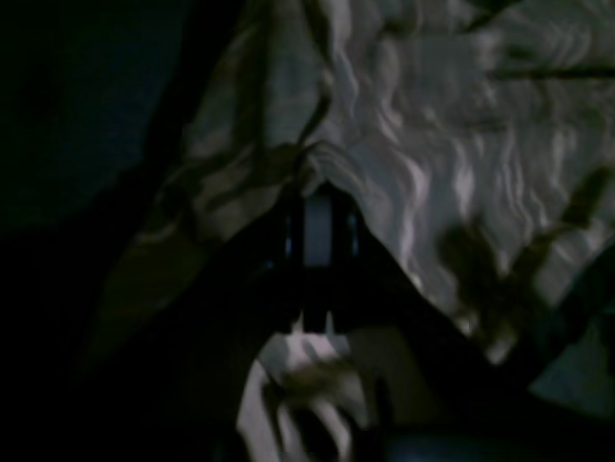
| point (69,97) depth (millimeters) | 150 |
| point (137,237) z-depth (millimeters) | 155 |
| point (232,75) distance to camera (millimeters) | 171 |
